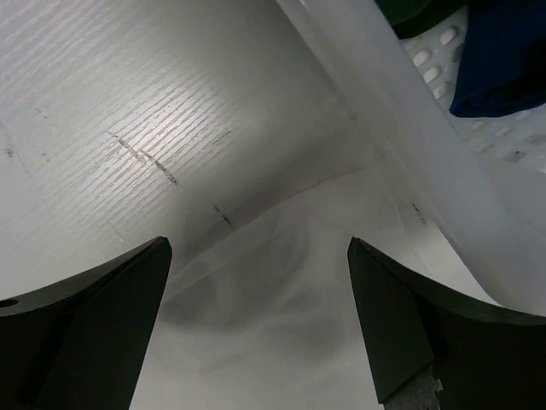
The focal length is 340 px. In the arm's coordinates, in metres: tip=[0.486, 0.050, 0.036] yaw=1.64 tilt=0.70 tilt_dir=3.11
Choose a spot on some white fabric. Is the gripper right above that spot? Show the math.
White fabric: pixel (257, 330)
Going straight down, the gripper lands at: (257, 234)
Offset right in the picture: about -0.001 m
Offset up in the picture: about -0.054 m
Picture right, in the arm's axes = (cos(yaw), sin(yaw)) = (cos(1.64), sin(1.64)) = (-0.069, 0.998)
Picture up, in the arm's axes = (-sin(yaw), cos(yaw)) = (-0.998, -0.069)
Move = offset right * picture right + offset up * picture up = -0.001 * (-0.069, 0.998) + (-0.054) * (-0.998, -0.069) = (0.054, 0.003) m
New position = tip + move = (0.486, 0.050) + (0.054, 0.003) = (0.540, 0.053) m
Length of the move = sqrt(0.054^2 + 0.003^2) = 0.054 m
Lined up (within 0.02 m)? 0.054 >= 0.02, so no
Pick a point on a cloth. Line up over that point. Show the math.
Cloth: pixel (501, 81)
Going straight down, the gripper lands at: (257, 234)
Offset right in the picture: about 0.100 m
Offset up in the picture: about 0.072 m
Picture right, in the arm's axes = (cos(yaw), sin(yaw)) = (cos(1.64), sin(1.64)) = (-0.069, 0.998)
Picture up, in the arm's axes = (-sin(yaw), cos(yaw)) = (-0.998, -0.069)
Move = offset right * picture right + offset up * picture up = 0.100 * (-0.069, 0.998) + 0.072 * (-0.998, -0.069) = (-0.079, 0.095) m
New position = tip + move = (0.486, 0.050) + (-0.079, 0.095) = (0.407, 0.145) m
Length of the move = sqrt((-0.079)^2 + 0.095^2) = 0.124 m
Lined up already (within 0.02 m)? 0.124 >= 0.02, so no
